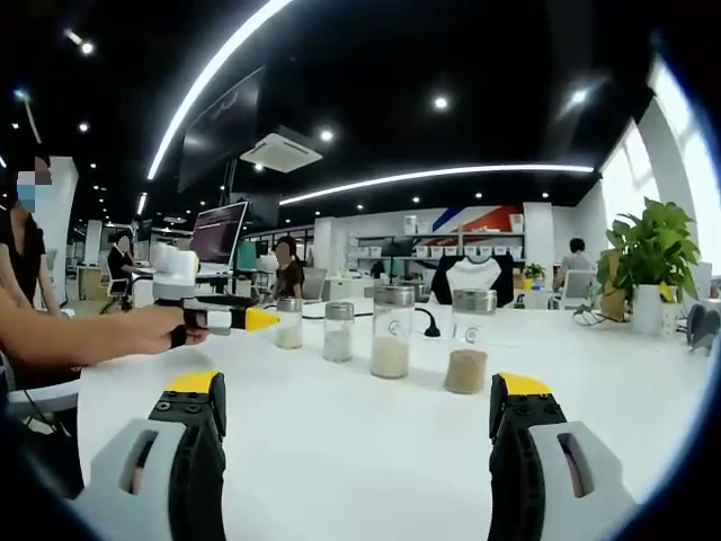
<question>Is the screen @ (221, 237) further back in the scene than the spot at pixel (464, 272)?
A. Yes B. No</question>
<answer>B.</answer>
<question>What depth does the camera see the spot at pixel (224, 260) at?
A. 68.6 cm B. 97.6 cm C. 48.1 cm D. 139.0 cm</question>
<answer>A.</answer>
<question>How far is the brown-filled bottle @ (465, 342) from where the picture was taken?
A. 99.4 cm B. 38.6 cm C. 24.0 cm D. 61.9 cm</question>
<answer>C.</answer>
